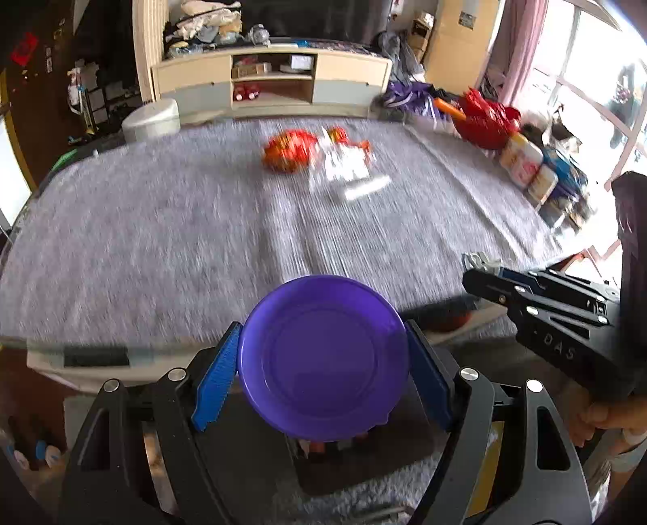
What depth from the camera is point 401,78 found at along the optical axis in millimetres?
1357

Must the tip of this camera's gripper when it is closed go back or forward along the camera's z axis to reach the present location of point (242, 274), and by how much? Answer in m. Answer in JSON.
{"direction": "forward", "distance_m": 0.076}

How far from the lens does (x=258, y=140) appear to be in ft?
1.17

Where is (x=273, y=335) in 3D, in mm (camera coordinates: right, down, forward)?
(-24, 36, 112)

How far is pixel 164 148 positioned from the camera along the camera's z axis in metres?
0.33

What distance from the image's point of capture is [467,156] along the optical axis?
0.45 meters

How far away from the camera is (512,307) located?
0.349ft

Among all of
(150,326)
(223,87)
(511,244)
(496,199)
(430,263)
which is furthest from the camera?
(223,87)

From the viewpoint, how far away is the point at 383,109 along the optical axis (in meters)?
1.42

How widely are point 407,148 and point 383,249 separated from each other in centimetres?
27.0

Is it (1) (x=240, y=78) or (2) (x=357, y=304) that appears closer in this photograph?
(2) (x=357, y=304)

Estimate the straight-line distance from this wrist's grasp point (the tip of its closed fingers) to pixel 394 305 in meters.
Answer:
0.10

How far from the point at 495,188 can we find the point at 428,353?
0.45 m

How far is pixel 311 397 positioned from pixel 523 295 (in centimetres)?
12.6

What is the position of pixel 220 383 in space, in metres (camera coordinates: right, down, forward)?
(-0.039, 0.046, 0.080)

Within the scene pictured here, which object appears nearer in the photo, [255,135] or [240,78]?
[255,135]

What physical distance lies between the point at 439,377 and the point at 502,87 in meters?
2.22

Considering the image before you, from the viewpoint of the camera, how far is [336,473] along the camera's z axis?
1.146ft

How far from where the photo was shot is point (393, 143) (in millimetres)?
410

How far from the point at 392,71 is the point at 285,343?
1.88 meters

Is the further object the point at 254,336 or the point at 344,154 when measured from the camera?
the point at 344,154

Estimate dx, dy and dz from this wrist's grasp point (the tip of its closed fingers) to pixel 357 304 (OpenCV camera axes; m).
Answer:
(0.016, -0.014, -0.014)

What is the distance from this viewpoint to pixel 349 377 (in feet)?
0.35

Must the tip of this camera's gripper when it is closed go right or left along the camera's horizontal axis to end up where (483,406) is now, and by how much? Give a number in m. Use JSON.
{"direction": "right", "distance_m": 0.046}

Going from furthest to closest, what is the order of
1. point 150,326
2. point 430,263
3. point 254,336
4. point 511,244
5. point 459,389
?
point 511,244 > point 430,263 > point 150,326 > point 254,336 > point 459,389

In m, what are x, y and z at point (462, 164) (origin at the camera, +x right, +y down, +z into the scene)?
(0.273, -0.190, 0.413)

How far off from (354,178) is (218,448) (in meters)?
0.55
